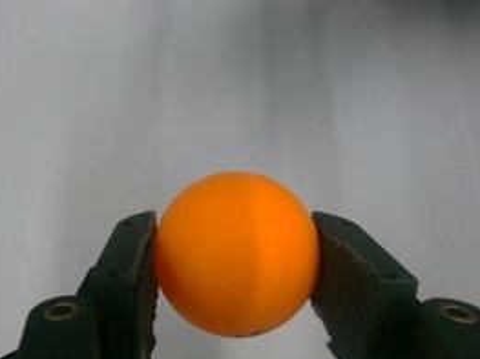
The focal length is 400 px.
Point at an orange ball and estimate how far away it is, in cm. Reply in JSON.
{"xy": [238, 246], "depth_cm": 7.4}
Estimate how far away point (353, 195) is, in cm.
22.4
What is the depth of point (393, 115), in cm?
23.2
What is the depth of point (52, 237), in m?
0.249
